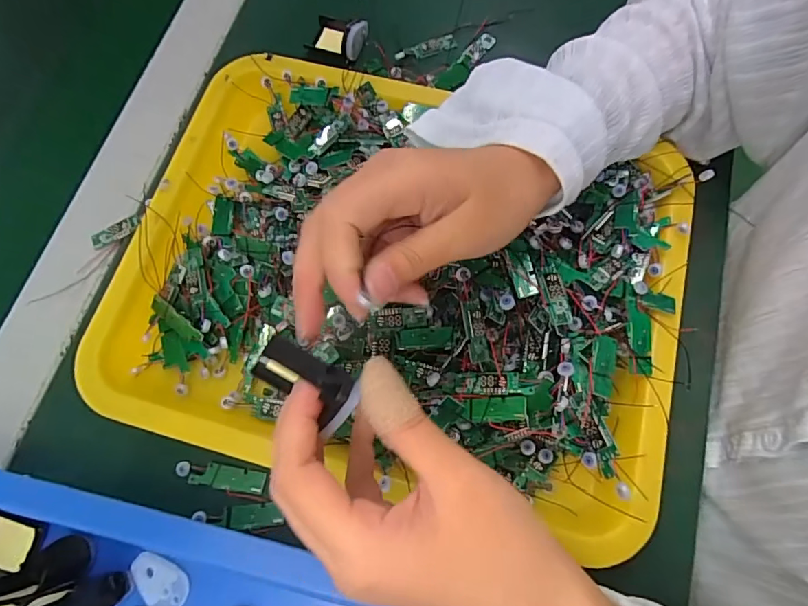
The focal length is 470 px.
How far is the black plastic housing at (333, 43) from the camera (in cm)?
37.0
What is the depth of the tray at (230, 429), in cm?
29.0
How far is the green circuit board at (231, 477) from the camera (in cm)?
27.6
